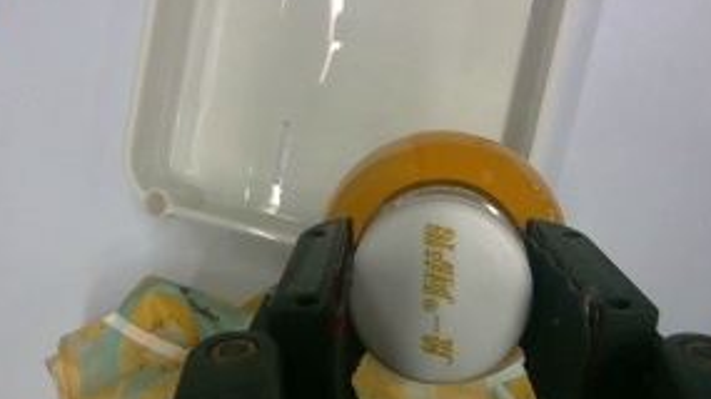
<question>Is the white cap more than 3 inches wide, edge to edge? Format: JSON</question>
<answer>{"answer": false}</answer>
